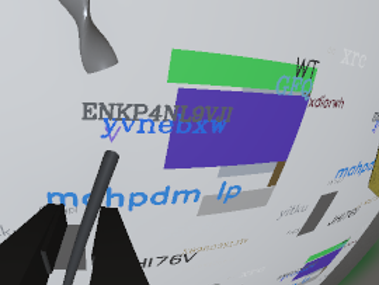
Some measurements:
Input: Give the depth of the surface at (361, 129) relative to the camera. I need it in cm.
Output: 13.3
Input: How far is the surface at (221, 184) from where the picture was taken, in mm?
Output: 112
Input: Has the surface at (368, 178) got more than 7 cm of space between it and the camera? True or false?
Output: True
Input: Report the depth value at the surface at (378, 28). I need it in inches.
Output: 4.0
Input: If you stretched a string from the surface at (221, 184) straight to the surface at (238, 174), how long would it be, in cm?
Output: 0.8
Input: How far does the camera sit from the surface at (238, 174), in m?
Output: 0.112
